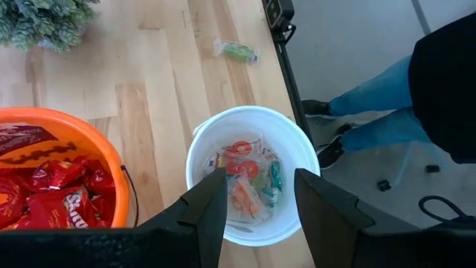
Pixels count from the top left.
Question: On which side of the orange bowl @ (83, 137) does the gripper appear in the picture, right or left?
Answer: Right

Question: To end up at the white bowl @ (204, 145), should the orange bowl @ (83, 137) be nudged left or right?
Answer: Right

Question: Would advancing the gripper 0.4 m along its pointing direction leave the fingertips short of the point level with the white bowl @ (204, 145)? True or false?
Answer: False

